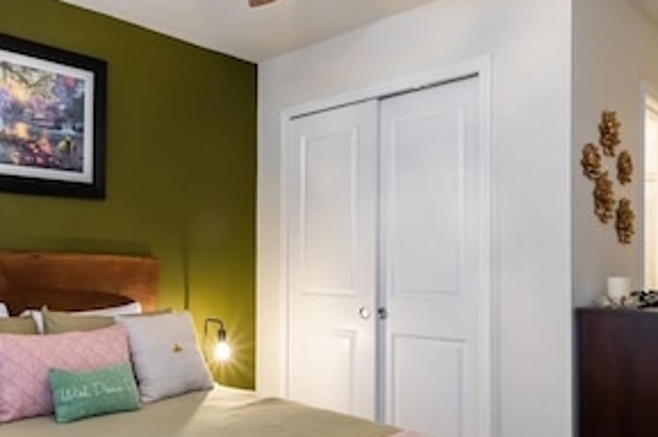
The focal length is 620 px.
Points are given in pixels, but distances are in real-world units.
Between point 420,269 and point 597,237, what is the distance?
2.62 ft

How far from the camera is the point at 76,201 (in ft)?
9.81

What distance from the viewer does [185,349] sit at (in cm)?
262

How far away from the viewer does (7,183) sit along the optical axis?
269cm

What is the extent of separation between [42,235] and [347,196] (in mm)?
1711

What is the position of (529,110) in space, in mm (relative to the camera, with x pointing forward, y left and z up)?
(2966, -843, 462)

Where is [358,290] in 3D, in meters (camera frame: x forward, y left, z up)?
(3.54, -0.13, -0.42)

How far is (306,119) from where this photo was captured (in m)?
3.89

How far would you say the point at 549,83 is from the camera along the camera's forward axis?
292 centimetres

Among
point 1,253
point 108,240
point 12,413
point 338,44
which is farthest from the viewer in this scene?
point 338,44

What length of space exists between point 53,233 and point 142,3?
125 cm

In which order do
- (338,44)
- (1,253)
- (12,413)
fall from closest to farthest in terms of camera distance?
1. (12,413)
2. (1,253)
3. (338,44)

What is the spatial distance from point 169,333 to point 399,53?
1.92m

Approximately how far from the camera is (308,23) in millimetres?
3533

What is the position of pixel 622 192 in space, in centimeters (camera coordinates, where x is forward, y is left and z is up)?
(327, -136, 11)

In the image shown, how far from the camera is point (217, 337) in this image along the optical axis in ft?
11.9

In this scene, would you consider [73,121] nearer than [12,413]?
No

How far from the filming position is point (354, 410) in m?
3.50

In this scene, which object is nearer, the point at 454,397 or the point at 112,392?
the point at 112,392

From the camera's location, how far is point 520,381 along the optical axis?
290cm

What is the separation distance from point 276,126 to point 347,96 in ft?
1.90

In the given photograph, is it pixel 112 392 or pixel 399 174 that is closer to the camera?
pixel 112 392

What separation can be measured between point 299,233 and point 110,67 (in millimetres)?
1481
